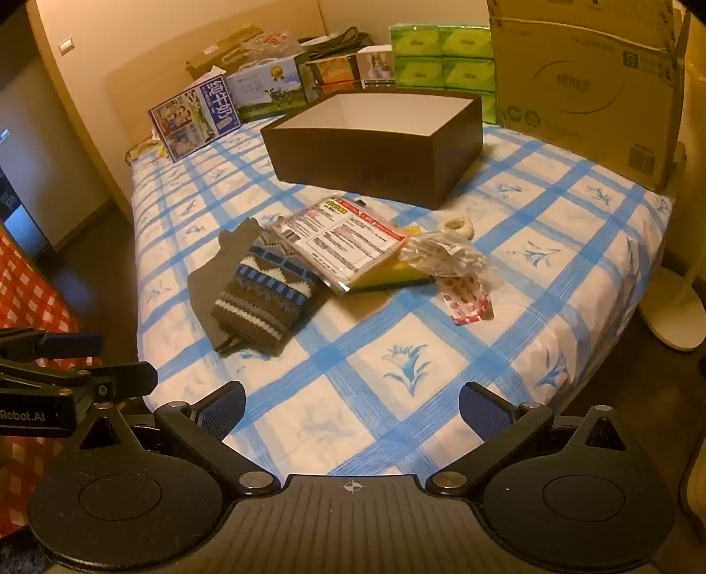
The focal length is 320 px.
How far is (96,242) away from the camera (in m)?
2.04

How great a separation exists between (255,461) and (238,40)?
1.80 metres

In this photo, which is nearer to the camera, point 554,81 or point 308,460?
point 308,460

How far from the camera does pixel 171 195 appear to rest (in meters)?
0.73

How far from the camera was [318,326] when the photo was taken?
1.191 ft

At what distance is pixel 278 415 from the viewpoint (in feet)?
0.98

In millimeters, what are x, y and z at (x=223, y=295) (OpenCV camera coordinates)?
(-142, -10, 343)

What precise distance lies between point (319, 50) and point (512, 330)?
161.3cm

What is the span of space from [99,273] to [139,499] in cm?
237.9

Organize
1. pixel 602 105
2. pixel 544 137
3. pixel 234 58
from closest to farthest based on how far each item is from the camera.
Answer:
pixel 602 105 → pixel 544 137 → pixel 234 58

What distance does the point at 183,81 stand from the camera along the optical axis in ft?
4.22

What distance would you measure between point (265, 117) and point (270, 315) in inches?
38.15

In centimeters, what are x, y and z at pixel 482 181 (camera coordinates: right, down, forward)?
(21.1, -20.2, 48.4)

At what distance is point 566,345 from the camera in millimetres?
284

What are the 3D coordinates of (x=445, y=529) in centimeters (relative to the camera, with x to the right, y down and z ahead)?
(1.5, 3.5, 4.2)

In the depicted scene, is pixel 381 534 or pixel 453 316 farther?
pixel 453 316

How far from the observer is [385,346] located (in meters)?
0.33

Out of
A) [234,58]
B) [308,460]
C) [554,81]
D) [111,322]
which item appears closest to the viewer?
[308,460]

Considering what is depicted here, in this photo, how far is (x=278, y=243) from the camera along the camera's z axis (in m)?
0.37

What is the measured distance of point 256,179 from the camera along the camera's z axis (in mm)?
654

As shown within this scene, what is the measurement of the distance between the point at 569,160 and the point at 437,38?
412 mm

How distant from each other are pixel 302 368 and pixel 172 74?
1803mm

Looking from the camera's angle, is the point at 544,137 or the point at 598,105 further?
the point at 544,137
